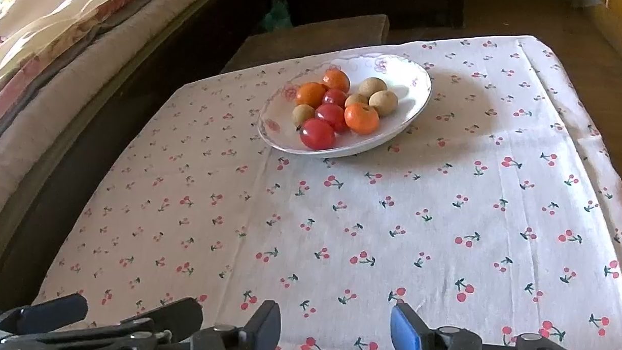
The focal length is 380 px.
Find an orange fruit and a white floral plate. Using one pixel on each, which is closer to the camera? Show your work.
Orange fruit: pixel (360, 116), depth ≈ 35.3 cm
White floral plate: pixel (405, 77), depth ≈ 39.6 cm
Depths: 35.3 < 39.6
Answer: orange fruit
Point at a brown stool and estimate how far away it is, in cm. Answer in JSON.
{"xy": [357, 31], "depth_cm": 57.2}
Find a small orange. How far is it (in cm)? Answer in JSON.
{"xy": [309, 93], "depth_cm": 40.0}
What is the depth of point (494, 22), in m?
1.03
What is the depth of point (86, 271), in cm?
35.1
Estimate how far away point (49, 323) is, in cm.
18.9
